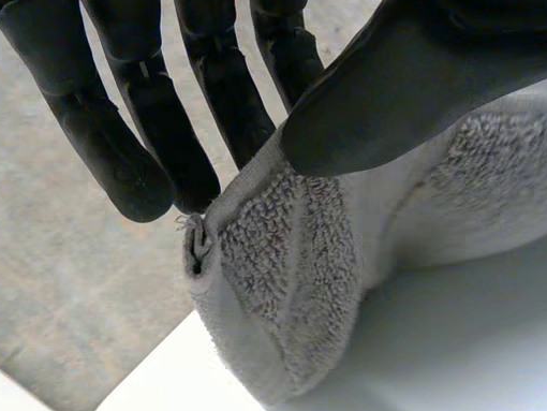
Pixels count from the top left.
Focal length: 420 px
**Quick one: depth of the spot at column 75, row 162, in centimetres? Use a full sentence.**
The distance from the camera to the spot at column 75, row 162 is 56cm.

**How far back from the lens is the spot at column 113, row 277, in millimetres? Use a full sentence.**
Relative to the camera, the spot at column 113, row 277 sits at a depth of 587mm.

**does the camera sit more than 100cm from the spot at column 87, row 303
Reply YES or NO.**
NO

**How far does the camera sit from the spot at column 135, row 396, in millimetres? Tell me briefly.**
The spot at column 135, row 396 sits 534mm from the camera.

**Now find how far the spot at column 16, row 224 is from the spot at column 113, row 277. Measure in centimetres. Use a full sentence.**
The real-world distance between the spot at column 113, row 277 and the spot at column 16, row 224 is approximately 14cm.

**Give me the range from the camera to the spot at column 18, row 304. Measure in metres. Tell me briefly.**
The spot at column 18, row 304 sits 0.54m from the camera.

